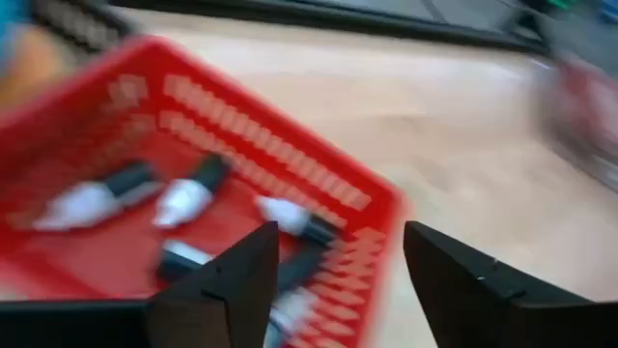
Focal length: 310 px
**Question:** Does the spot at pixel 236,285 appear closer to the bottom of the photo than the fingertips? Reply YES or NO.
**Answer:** YES

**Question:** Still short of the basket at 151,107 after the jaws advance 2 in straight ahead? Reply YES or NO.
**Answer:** YES

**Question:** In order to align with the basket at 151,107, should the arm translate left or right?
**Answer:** Left

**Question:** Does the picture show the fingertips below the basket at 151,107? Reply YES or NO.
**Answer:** YES

